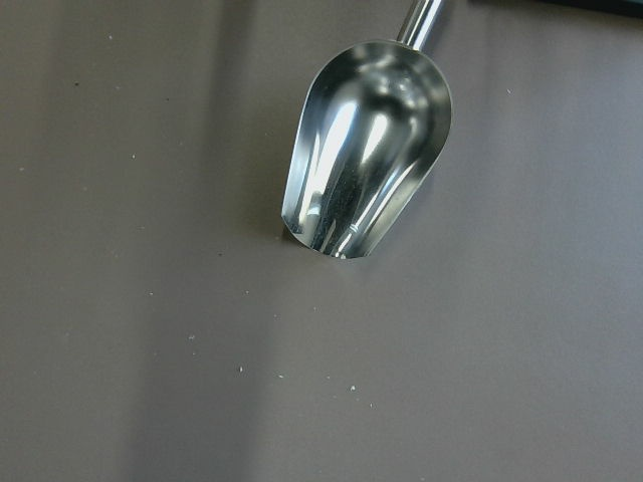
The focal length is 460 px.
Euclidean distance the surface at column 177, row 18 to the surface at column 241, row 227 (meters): 0.17
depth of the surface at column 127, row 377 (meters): 0.34
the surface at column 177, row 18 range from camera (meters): 0.35
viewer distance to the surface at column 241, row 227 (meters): 0.34
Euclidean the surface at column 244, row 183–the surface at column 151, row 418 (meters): 0.18
